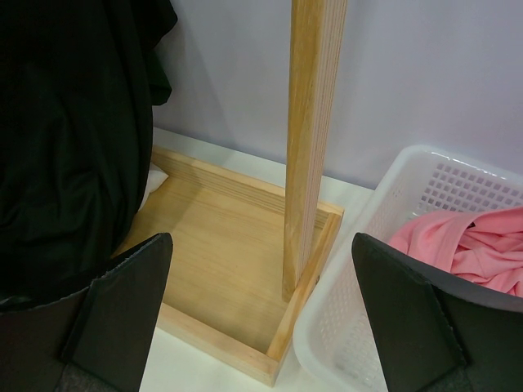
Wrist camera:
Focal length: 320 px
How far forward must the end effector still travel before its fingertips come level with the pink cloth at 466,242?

11.5 cm

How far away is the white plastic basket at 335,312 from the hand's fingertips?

22.8 cm

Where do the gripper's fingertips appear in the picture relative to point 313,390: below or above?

above

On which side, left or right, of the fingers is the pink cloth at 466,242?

right

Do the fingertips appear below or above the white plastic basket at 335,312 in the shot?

above

